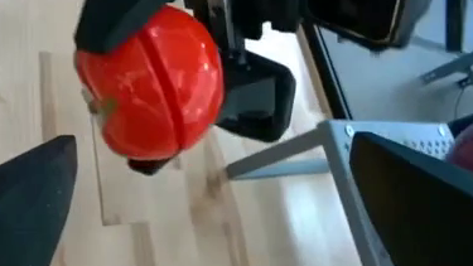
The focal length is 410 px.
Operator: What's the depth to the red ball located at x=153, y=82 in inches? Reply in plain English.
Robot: In this image, the depth of the red ball located at x=153, y=82 is roughly 5.0 in.
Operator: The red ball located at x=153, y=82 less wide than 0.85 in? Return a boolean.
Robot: False
